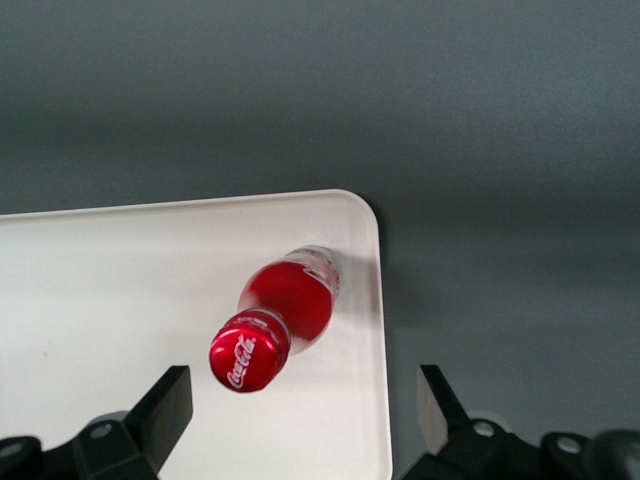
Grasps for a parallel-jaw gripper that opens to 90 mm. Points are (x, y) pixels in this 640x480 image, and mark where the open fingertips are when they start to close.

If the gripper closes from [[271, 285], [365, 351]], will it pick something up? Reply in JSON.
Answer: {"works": false, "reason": "slips"}

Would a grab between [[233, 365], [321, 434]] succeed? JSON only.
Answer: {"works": false, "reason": "finger_hits_object"}

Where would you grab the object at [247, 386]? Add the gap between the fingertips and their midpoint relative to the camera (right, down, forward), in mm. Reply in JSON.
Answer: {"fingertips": [[217, 299], [307, 368]], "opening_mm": 52, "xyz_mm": [-28, 43, 177]}

